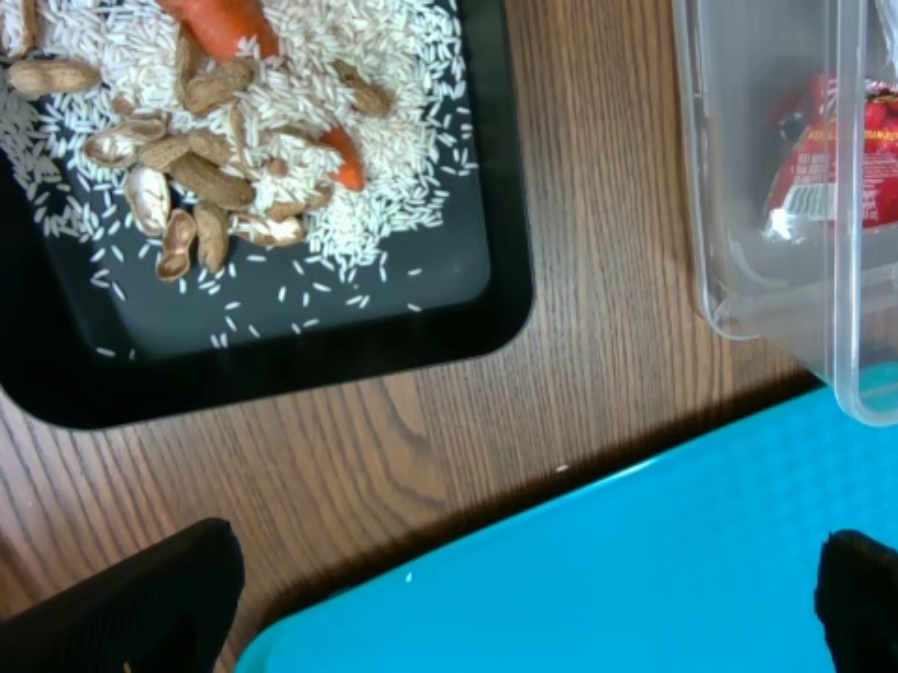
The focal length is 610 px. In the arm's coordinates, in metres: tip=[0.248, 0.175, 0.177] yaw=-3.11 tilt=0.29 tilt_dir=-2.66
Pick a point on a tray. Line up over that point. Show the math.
Tray: at (45, 318)
Going straight down, the gripper lands at: (422, 281)
Error right in the image: about -0.141 m
Error up in the image: about -0.006 m
Image right, in the arm's axes = (cos(yaw), sin(yaw)) = (cos(-3.11), sin(-3.11)) = (-1.000, -0.032)
Image up, in the arm's axes = (-sin(yaw), cos(yaw)) = (0.032, -1.000)
Move = error right * image right + error up * image up = -0.141 * (-1.000, -0.032) + (-0.006) * (0.032, -1.000) = (0.141, 0.011) m
Goal = tip + move = (0.248, 0.175) + (0.141, 0.011) = (0.389, 0.186) m
Distance to move = sqrt(0.141^2 + 0.011^2) = 0.141 m
Lined up to begin with (within 0.02 m)? 0.141 >= 0.02, so no
